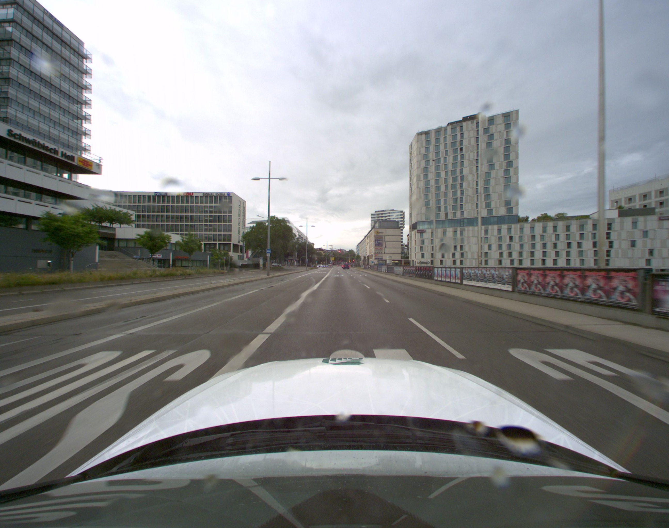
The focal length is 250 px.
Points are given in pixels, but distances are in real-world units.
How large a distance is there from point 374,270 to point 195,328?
40.0 m

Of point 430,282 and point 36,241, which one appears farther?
point 36,241

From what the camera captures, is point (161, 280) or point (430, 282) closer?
point (430, 282)

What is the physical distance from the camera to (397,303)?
9674 mm

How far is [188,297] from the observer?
12256mm

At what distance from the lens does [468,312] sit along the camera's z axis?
7.91m

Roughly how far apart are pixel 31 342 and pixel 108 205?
284ft

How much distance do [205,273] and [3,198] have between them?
75.7ft

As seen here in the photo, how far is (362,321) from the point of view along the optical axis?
21.7 feet

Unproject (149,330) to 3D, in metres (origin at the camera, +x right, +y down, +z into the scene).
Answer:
(-4.64, 1.64, 6.11)

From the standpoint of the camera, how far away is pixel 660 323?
17.0 feet

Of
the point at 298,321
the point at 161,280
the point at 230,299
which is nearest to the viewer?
the point at 298,321

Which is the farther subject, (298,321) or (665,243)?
(665,243)

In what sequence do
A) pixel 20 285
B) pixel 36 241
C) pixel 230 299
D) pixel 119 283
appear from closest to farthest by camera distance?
1. pixel 230 299
2. pixel 20 285
3. pixel 119 283
4. pixel 36 241

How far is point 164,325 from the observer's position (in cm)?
653

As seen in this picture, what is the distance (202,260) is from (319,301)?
238 feet

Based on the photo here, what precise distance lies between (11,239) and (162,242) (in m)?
19.8

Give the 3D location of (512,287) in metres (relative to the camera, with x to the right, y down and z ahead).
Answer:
(6.59, 0.93, 9.50)

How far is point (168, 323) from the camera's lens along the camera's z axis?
6756 millimetres

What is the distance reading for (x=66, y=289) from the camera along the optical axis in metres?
17.8

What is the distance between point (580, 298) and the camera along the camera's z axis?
22.4 ft

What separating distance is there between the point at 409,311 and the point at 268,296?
7.28 metres

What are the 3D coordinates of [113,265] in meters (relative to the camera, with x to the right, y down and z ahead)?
(-41.32, 0.54, 45.83)
